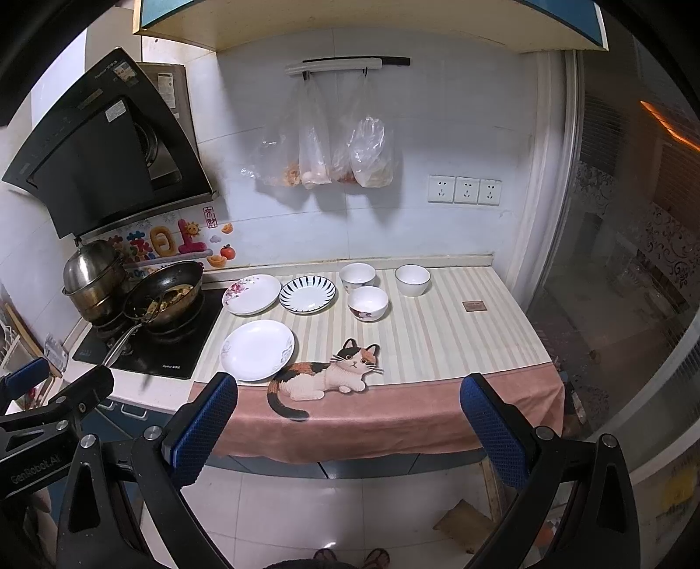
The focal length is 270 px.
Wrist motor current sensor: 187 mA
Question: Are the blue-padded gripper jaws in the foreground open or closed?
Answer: They are open.

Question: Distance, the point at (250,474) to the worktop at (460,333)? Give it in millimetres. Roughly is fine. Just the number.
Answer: 1143

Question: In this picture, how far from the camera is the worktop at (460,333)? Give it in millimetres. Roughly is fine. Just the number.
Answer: 691

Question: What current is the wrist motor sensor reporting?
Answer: The wrist motor sensor is reporting 187 mA.

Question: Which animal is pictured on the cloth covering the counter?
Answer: A cat is pictured on the cloth.

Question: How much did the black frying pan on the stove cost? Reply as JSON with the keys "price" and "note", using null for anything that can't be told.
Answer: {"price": null, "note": "The photo can't show what the pan cost."}

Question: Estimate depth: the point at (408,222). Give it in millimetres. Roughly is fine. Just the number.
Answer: 847

